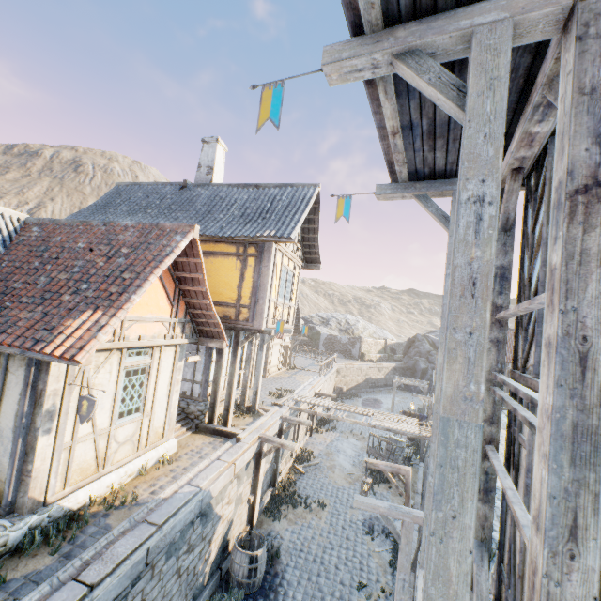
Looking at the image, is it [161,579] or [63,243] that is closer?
[161,579]

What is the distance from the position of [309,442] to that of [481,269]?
19616 mm

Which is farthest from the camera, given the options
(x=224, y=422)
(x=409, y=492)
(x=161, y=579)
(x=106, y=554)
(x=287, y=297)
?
(x=287, y=297)

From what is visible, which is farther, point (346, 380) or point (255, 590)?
point (346, 380)

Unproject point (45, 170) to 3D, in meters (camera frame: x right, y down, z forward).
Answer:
(-61.94, -31.60, 73.00)

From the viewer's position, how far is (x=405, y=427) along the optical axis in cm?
1326

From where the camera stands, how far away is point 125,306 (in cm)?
554

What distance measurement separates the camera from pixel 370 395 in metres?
34.9

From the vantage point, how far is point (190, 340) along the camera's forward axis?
9.12 m

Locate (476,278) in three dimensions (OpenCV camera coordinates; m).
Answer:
(1.20, -0.15, 2.05)

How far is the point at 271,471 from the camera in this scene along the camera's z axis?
13.0m

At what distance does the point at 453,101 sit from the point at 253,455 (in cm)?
1080

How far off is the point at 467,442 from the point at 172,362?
332 inches

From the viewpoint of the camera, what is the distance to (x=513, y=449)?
3791 mm

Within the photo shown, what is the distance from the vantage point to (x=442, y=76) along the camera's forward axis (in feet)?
7.68

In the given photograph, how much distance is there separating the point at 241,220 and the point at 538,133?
9434 mm

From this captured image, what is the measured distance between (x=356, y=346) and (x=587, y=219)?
133 feet

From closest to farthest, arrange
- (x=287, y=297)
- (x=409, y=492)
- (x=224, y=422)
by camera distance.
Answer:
(x=409, y=492), (x=224, y=422), (x=287, y=297)

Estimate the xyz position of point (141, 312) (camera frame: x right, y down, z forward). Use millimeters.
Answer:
(-3813, 281, 7199)

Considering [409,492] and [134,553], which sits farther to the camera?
[409,492]

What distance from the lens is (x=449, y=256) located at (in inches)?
183

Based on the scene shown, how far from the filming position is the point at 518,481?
3.58 meters

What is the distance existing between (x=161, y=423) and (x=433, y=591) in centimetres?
838
